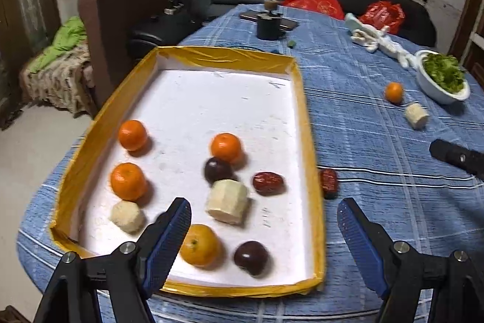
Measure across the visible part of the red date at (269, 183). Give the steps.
True span ≈ 2.9 cm
Edge pixels: (252, 183), (284, 183)
Span in pixels = 284 - 252 = 32 px
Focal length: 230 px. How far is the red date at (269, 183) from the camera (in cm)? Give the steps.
Distance from the camera = focal length · true span / span in pixels = 230 · 2.9 / 32 = 20.8 cm
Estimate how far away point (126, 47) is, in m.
1.115
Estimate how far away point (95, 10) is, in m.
0.787
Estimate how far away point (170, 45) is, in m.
1.125
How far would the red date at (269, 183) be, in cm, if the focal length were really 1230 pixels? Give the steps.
Distance from the camera = focal length · true span / span in pixels = 1230 · 2.9 / 32 = 111.5 cm
